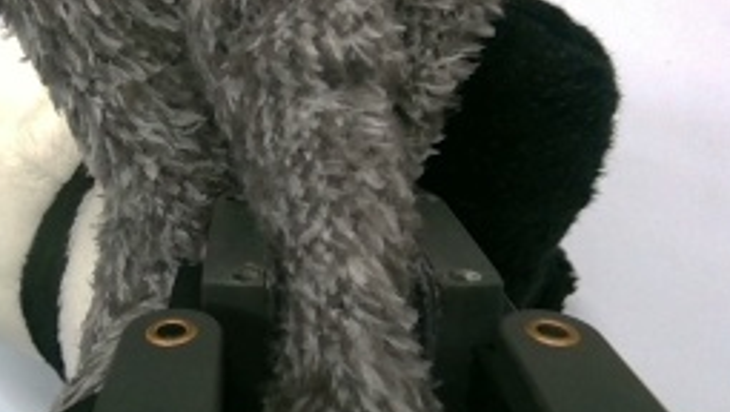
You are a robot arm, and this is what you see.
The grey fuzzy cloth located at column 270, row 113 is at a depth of 8 centimetres.
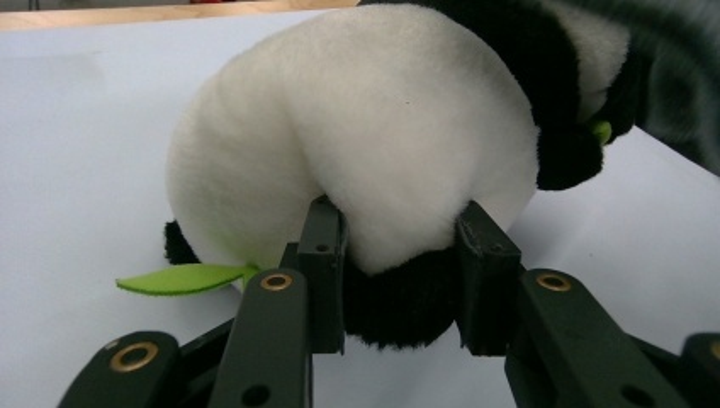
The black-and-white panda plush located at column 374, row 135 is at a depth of 10 centimetres.
